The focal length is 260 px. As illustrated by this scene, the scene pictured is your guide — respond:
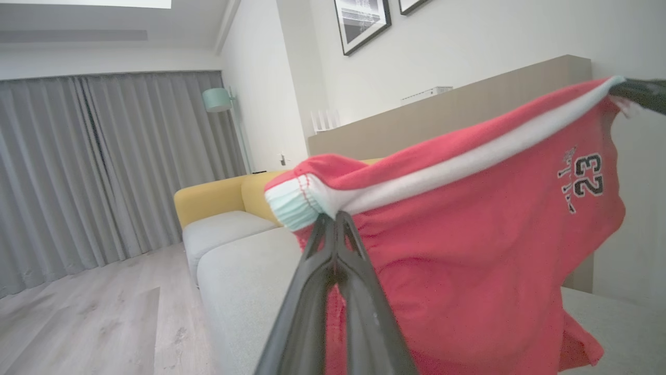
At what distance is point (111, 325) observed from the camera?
4.662 feet

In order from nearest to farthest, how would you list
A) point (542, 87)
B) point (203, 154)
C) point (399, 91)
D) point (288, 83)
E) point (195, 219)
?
point (542, 87) < point (399, 91) < point (288, 83) < point (195, 219) < point (203, 154)

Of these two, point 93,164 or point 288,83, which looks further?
point 93,164

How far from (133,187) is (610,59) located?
3.748m

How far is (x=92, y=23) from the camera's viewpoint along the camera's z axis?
7.283ft

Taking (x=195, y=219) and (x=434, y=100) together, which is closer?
(x=434, y=100)

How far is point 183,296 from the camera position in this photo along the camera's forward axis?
5.359 ft

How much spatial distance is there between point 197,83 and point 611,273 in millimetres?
3919

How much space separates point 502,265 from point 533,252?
0.028 m

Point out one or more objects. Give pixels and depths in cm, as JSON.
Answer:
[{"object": "garment", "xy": [469, 249], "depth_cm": 14.3}]

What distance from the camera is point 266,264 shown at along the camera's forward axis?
98.6 cm

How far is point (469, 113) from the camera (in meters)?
0.888

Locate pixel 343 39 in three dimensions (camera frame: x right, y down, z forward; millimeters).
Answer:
(67, -1039, 1628)

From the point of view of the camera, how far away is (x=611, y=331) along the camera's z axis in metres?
0.412

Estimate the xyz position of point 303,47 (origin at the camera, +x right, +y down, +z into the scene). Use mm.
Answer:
(-223, -1120, 1854)

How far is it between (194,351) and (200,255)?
0.519 meters

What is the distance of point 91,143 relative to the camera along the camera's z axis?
8.515 feet

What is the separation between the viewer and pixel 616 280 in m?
0.835
